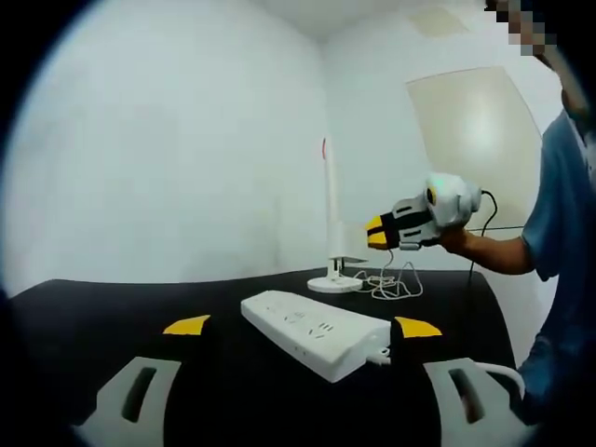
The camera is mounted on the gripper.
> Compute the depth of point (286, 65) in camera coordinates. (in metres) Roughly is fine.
Roughly 0.83 m from the viewpoint.
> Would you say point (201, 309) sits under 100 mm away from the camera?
no
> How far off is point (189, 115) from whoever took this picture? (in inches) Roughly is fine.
Point (189, 115) sits about 20 in away.
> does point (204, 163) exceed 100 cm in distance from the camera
no
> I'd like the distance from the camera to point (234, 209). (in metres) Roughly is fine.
It's 0.64 m away.
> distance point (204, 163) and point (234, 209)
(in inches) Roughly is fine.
Looks like 7 in.
